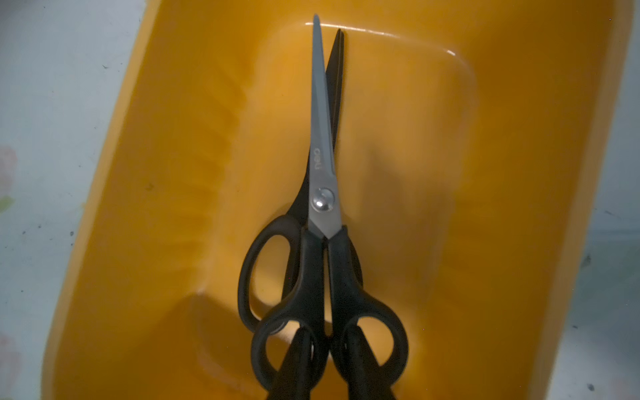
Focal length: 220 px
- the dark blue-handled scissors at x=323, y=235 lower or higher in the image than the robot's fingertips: higher
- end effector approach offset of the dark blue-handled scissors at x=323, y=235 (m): 0.01
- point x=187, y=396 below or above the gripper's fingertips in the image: below
